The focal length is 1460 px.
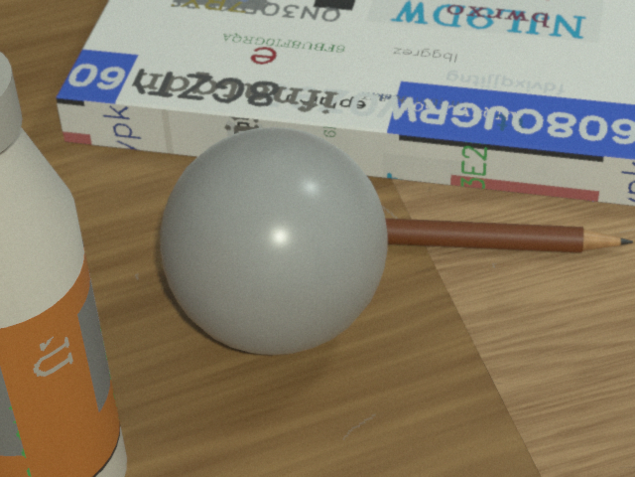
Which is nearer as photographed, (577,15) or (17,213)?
(17,213)

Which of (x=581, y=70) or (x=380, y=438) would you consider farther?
(x=581, y=70)

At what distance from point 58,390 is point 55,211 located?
5.0 centimetres

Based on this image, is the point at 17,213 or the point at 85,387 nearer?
the point at 17,213

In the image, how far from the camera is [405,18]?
52.8cm

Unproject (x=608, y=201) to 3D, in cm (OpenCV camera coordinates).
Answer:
(9.6, -1.2, 48.2)

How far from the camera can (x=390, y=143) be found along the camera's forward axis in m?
0.48

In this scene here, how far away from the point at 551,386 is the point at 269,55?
163 mm

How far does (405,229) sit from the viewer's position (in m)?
0.47

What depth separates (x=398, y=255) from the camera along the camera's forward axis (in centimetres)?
47.0

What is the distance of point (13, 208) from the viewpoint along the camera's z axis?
327mm

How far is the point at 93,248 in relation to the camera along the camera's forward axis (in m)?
0.48

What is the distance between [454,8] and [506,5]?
1.9 centimetres

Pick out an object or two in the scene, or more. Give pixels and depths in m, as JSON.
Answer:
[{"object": "pen", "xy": [497, 236], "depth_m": 0.464}]

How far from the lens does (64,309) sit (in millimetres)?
349

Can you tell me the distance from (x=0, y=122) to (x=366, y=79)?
0.21m

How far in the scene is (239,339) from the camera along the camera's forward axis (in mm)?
413

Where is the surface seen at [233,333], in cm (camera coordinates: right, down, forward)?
(-2.4, 2.7, 41.1)
